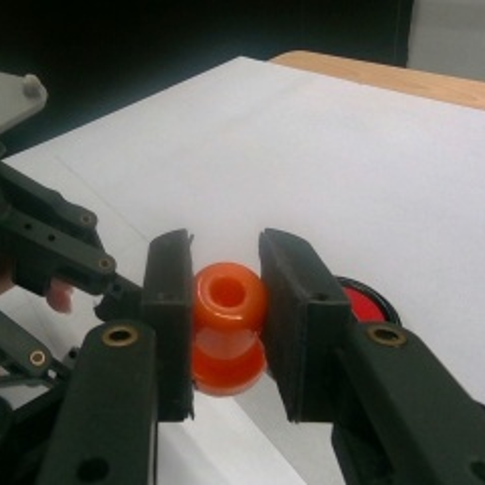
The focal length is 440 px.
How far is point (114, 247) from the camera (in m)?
0.327
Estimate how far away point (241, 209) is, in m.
0.332
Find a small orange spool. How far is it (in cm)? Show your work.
Pixel: (231, 298)
Endpoints: (229, 263), (229, 395)
Apparent span = 395 - 263 = 132 px
Real span ≈ 3.0 cm
Depth = focal length * real span / apparent span = 440 * 3.0 / 132 = 10.0 cm
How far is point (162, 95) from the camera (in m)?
0.533
